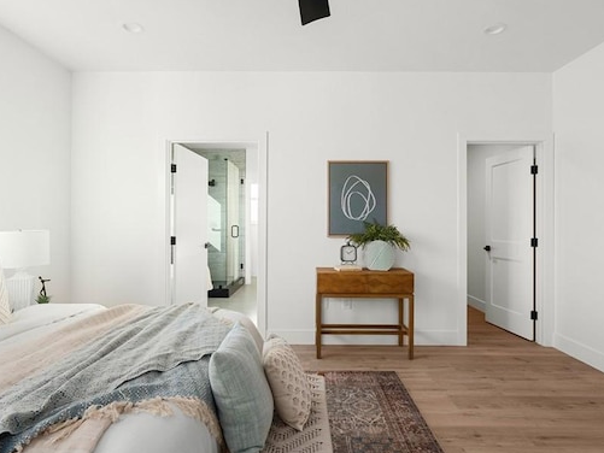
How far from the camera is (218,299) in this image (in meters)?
5.91

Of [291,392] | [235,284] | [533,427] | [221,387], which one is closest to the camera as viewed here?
[221,387]

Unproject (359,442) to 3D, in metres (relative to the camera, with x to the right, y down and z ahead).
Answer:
(0.30, 1.13, 1.93)

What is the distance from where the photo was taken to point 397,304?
3.61 m

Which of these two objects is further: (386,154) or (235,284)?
(235,284)

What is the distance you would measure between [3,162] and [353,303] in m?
3.16

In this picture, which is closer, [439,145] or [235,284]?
[439,145]

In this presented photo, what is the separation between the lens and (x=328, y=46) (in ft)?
10.0

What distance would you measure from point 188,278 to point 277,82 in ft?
7.19

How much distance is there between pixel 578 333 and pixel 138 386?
3.62 m

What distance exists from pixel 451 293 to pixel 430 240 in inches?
21.7

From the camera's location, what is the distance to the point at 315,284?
362cm

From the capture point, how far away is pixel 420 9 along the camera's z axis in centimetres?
252

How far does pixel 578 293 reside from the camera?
10.7 ft

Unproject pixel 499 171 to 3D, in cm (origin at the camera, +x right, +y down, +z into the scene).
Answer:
(226, -63, 420)

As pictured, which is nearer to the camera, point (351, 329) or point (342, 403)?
point (342, 403)

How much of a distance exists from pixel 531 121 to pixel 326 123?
6.49 ft

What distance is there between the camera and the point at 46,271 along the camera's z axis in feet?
11.0

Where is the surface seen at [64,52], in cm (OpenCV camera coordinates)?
(-207, -152, 321)

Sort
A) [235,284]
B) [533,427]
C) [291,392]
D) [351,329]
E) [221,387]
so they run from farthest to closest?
[235,284] > [351,329] > [533,427] > [291,392] > [221,387]

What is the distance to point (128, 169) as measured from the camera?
11.8 feet

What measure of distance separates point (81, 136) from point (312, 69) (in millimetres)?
2346

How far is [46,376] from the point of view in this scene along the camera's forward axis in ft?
4.14
